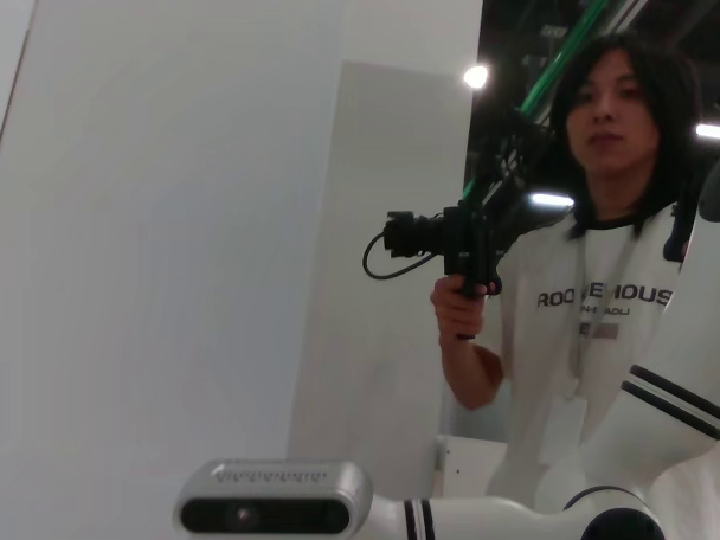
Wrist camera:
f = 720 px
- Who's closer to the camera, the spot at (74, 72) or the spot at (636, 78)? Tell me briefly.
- The spot at (74, 72) is the nearer one.
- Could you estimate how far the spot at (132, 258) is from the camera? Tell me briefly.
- Roughly 868 mm.
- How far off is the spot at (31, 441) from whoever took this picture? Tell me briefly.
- About 810 mm from the camera.
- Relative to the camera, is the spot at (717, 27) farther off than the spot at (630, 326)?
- Yep.
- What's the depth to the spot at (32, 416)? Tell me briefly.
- Estimated at 815 mm.
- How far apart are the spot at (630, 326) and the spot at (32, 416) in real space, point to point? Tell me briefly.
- They're about 803 mm apart.
